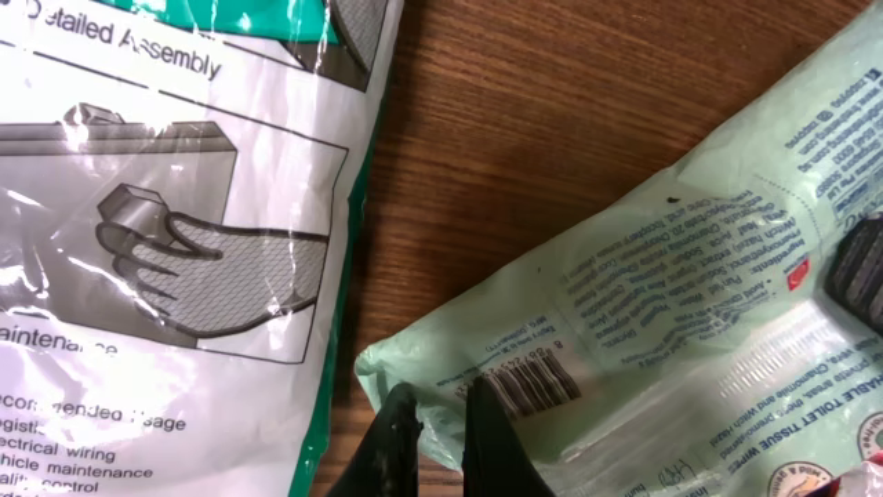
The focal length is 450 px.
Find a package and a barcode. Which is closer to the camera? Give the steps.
Package: at (191, 105), depth ≈ 6.5 cm
Barcode: at (534, 385), depth ≈ 10.6 cm
Depths: 6.5 < 10.6
Answer: package
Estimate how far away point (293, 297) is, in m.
0.08
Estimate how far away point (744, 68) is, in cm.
10.6
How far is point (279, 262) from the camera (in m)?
0.07
